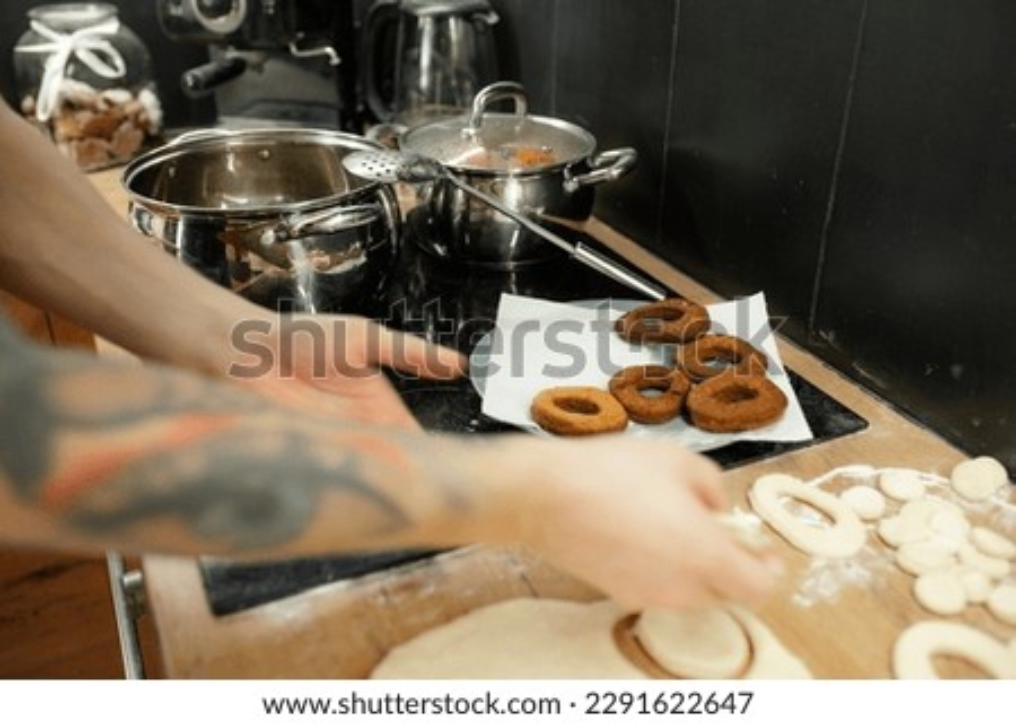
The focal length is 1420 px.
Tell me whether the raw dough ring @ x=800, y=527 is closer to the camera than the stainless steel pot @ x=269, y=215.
yes

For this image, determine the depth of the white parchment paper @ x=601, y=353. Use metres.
1.253 m

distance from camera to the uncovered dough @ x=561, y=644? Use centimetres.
94.7 cm

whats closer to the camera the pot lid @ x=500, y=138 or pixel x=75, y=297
pixel x=75, y=297

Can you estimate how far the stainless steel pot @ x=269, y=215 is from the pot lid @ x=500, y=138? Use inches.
14.2 in

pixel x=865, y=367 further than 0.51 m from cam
yes

